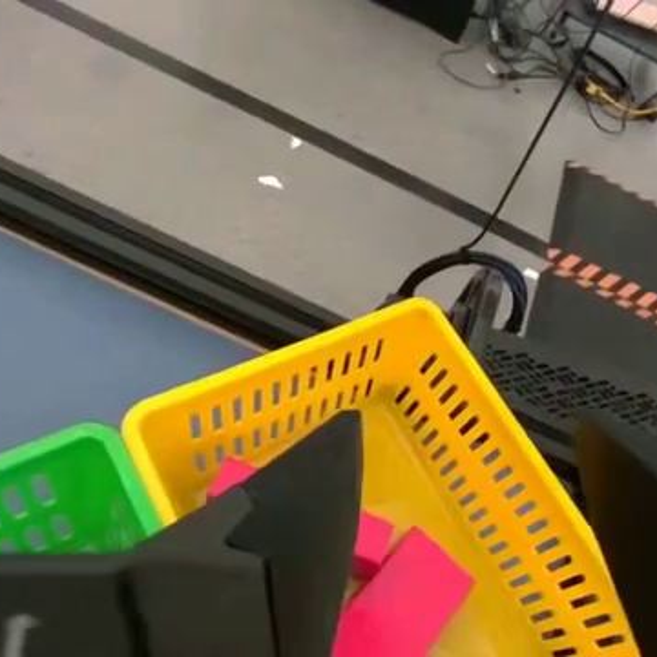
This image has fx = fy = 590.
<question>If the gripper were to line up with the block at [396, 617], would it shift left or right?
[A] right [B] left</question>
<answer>[B]</answer>
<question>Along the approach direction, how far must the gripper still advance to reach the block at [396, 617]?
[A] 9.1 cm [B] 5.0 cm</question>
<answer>[B]</answer>
